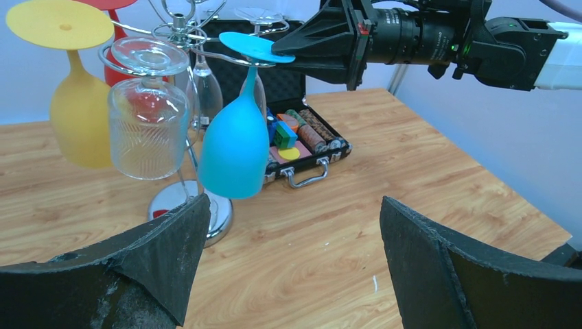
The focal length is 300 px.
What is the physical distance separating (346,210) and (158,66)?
47.2cm

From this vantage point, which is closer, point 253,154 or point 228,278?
point 253,154

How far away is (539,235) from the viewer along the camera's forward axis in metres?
0.68

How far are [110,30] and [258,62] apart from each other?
141 millimetres

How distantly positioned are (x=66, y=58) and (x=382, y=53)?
2.067ft

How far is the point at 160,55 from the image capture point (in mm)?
240

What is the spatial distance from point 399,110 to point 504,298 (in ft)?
3.31

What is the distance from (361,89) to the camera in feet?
3.46

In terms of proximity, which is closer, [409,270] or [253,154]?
[409,270]

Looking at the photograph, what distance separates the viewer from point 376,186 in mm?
689

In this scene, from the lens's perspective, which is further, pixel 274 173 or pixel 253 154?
pixel 274 173

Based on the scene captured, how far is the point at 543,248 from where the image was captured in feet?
2.12

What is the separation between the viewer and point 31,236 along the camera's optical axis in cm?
44.8

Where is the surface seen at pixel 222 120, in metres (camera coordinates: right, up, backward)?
(-0.080, 0.050, -0.320)

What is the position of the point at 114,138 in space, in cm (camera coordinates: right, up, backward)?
(-16.1, 2.6, -26.2)

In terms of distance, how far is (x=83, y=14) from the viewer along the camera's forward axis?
10.75 inches

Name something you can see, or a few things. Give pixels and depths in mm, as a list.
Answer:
- rack (180, 28): 312 mm

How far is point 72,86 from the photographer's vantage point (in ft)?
0.98
